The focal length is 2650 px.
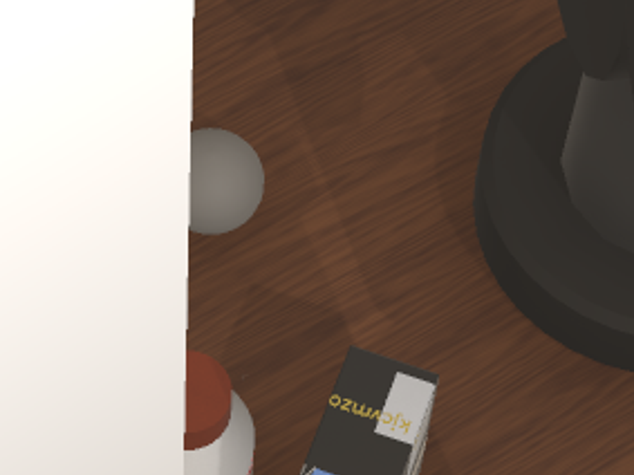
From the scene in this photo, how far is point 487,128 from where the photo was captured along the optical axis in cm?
99.8

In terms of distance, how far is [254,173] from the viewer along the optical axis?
0.983 metres

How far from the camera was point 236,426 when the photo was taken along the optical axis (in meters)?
0.871

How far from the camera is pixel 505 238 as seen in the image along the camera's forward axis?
3.196 ft

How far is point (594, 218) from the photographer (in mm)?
970

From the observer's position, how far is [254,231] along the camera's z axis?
1.007m

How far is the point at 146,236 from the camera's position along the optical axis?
520mm

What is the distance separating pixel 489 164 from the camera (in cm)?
98.8

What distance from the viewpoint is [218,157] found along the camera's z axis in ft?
3.203
